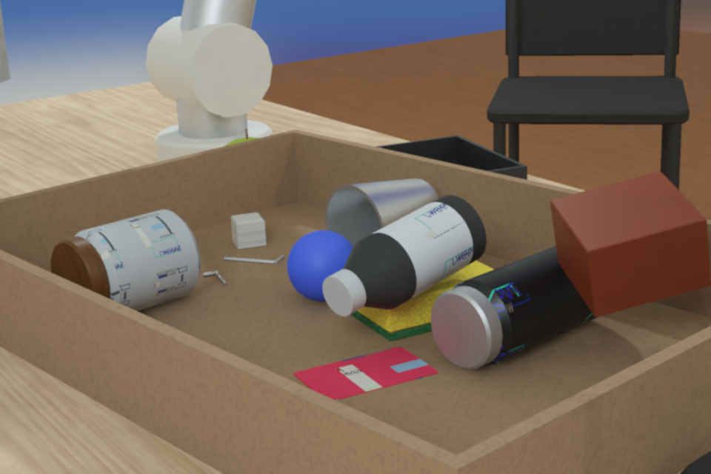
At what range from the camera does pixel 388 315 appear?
34.81 inches

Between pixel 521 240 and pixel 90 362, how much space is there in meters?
0.393

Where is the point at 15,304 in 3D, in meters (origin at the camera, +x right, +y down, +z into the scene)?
(-0.245, 0.048, 0.881)

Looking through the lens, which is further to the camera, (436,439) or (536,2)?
(536,2)

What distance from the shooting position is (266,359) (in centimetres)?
86.9

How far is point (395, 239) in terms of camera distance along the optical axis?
33.61 inches

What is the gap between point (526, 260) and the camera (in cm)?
86.6

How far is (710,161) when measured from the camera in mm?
3974

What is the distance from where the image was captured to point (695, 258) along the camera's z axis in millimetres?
792

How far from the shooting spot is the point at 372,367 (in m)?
0.846

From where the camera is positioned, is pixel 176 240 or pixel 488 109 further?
pixel 488 109

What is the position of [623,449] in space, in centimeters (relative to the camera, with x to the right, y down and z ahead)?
(14.4, 11.4, 65.4)

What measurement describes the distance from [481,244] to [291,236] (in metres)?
0.286

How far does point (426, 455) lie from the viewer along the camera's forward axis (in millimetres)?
575

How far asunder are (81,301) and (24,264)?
8.7 cm

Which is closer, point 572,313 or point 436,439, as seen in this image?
point 436,439

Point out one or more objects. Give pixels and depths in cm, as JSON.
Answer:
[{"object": "box", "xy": [631, 243], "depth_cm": 77.8}, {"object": "jar", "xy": [506, 311], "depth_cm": 81.5}]
